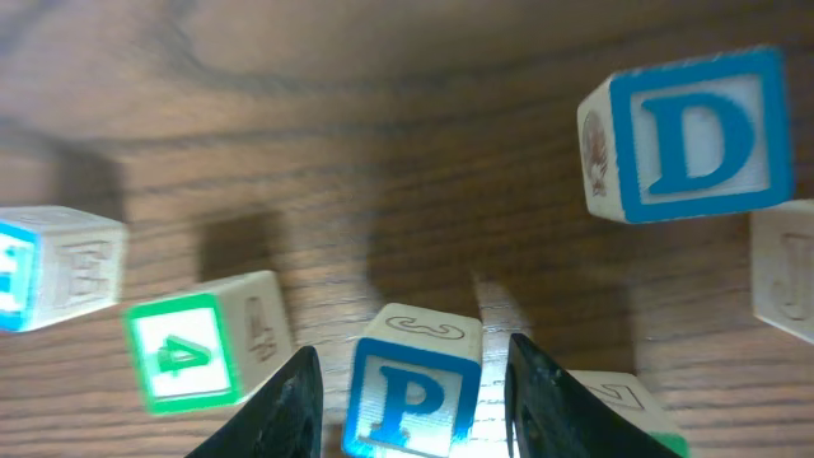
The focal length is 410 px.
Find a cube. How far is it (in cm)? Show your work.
Position in the image: (684, 145)
Edges: (676, 63), (693, 216)
Apparent span = sqrt((693 - 676)^2 + (216 - 63)^2) = 154 px
Actual span ≈ 3.0 cm
Depth = focal length * actual span / apparent span = 410 * 3.0 / 154 = 8.0 cm
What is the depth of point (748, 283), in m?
0.106
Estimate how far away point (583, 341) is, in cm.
11.6
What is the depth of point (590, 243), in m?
0.114
